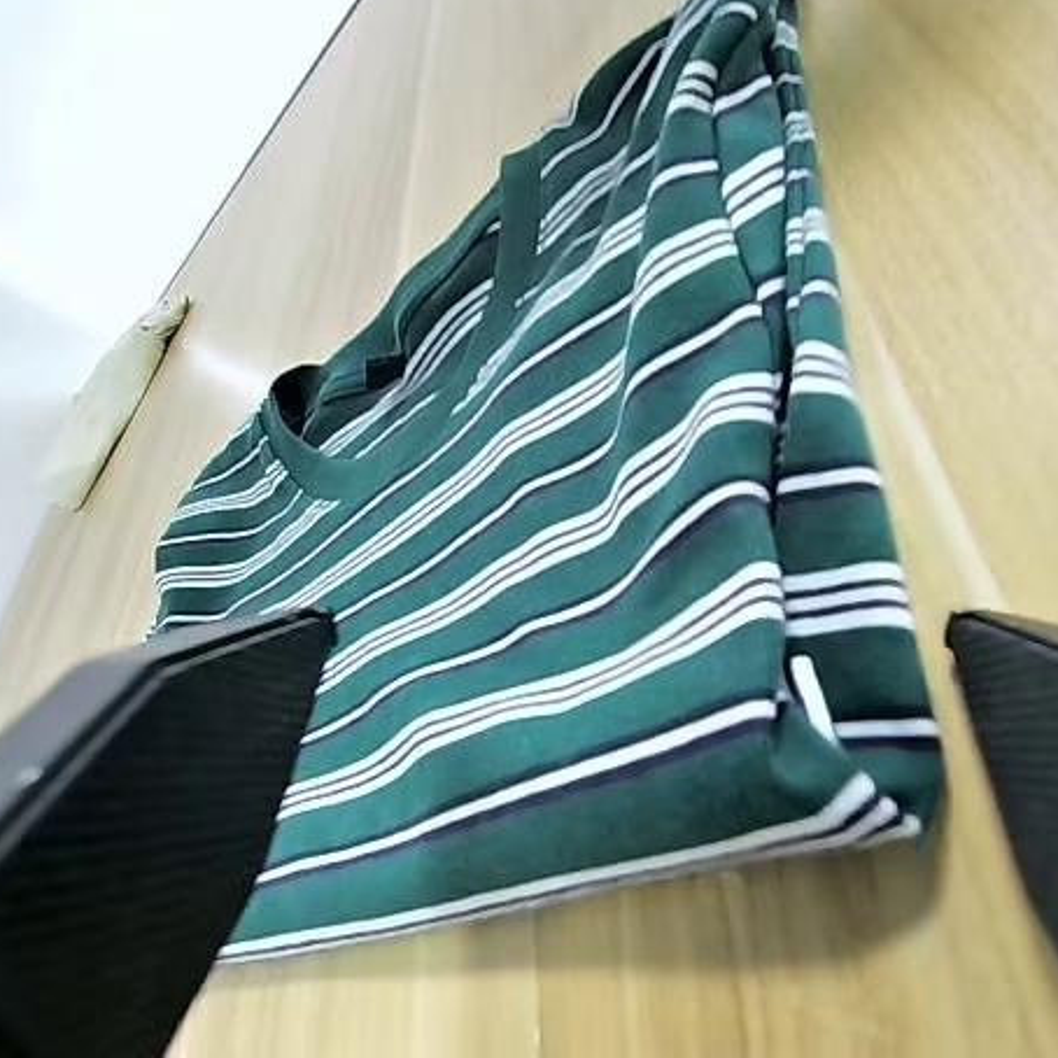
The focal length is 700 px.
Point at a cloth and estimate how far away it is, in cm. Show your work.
Location: (108, 399)
Edges: (51, 502), (161, 302)
Span in pixels = √((161 − 51)² + (502 − 302)²) = 228 px
Real span ≈ 19.2 cm
Distance from the camera = focal length × real span / span in pixels = 700 × 19.2 / 228 = 58.9 cm
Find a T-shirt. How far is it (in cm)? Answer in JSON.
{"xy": [574, 497], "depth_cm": 15.0}
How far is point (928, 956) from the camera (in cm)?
8.9
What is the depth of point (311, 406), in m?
0.295
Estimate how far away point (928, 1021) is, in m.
0.086
